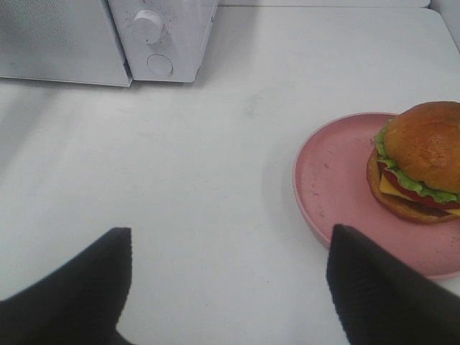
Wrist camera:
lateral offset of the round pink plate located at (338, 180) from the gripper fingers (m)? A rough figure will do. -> 0.13 m right
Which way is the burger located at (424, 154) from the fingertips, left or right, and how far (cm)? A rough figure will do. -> 18 cm right
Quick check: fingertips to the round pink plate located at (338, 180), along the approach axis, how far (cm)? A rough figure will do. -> 28 cm
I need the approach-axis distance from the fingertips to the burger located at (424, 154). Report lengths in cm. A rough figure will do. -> 20 cm
